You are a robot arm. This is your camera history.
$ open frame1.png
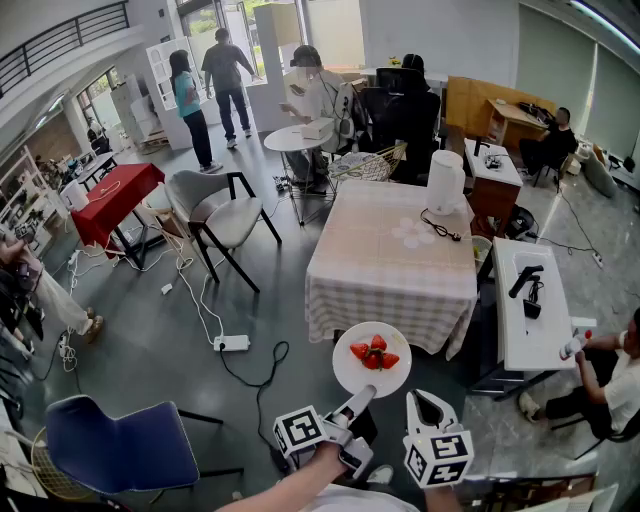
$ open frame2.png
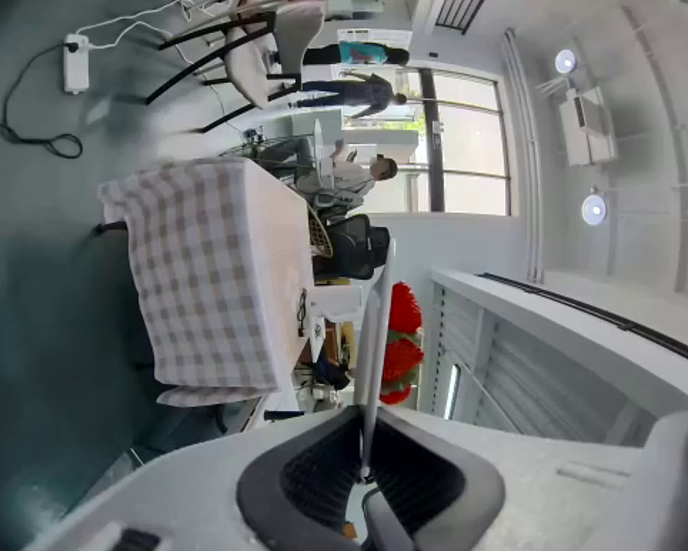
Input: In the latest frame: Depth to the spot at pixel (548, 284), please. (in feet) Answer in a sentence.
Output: The depth is 11.3 feet.
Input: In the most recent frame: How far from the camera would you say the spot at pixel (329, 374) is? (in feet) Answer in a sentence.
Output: The camera is 11.4 feet from the spot at pixel (329, 374).
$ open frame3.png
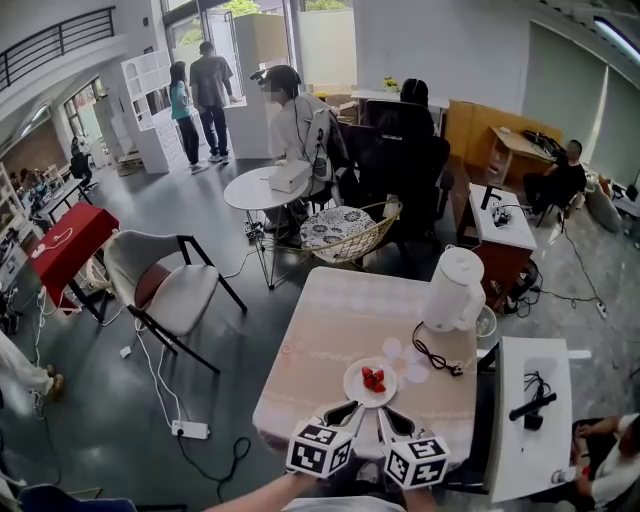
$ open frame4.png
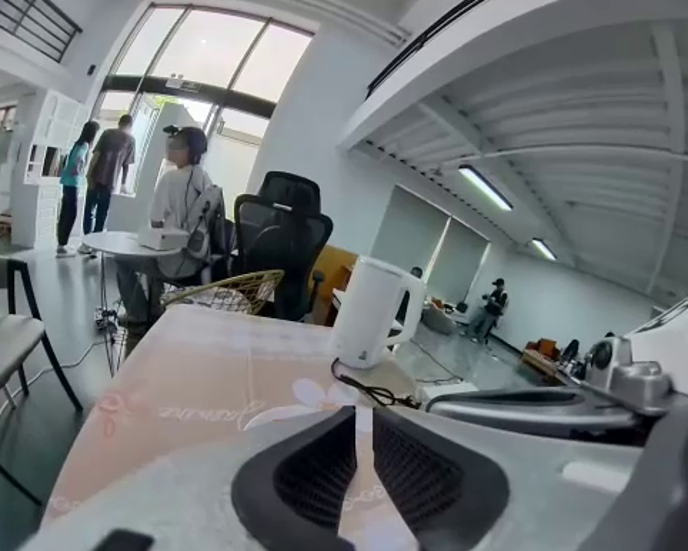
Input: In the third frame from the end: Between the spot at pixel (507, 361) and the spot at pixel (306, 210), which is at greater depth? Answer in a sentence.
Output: The spot at pixel (507, 361), it's more distant.
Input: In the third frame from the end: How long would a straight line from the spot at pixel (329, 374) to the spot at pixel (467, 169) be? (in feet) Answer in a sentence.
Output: It comes to 17.2 feet.
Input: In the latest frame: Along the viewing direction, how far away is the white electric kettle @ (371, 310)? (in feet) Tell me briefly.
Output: Close to 1.6 feet.
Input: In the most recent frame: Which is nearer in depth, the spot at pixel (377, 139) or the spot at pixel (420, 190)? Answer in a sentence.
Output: The spot at pixel (377, 139) is nearer the lens.
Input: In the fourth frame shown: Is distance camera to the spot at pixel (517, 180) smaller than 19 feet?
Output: yes
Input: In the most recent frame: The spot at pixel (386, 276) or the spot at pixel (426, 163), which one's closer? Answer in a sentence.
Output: The spot at pixel (386, 276) is nearer the lens.
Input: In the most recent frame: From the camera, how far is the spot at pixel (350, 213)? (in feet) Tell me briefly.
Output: Roughly 12.7 feet from the viewpoint.
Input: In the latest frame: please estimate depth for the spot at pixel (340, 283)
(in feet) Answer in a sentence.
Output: The depth is 13.0 feet.
